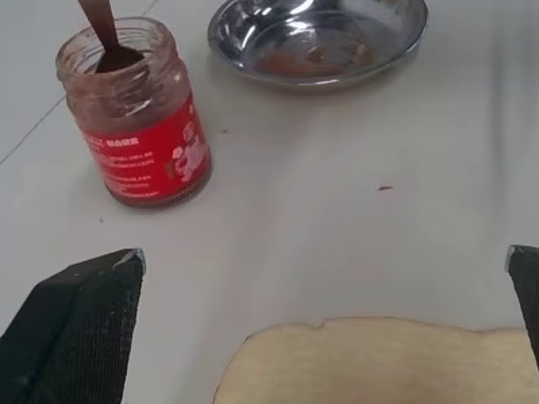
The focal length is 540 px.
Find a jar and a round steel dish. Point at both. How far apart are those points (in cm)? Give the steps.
Jar: at (134, 112), depth ≈ 22.3 cm
Round steel dish: at (316, 26), depth ≈ 36.8 cm
Offset in the image plane ≈ 12.4 cm
Depth offset = 36.8 − 22.3 = 14.5 cm
Straight-line distance = √(offset in the image plane² + depth offset²) = √(12.4² + 14.5²) = 19.1 cm
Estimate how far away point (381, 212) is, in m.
0.257
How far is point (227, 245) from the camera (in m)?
0.253
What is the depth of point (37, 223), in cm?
27.7
